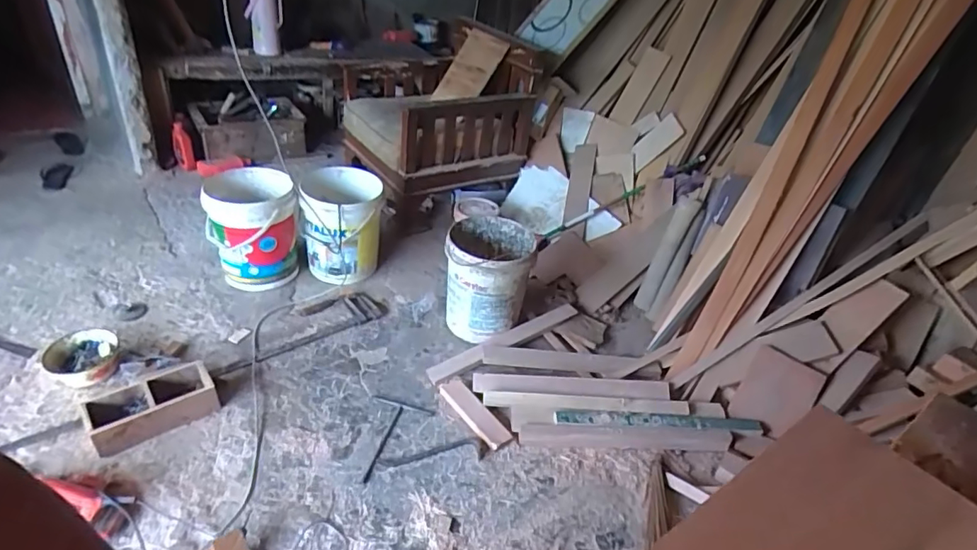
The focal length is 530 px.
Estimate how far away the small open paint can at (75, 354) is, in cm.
157.8
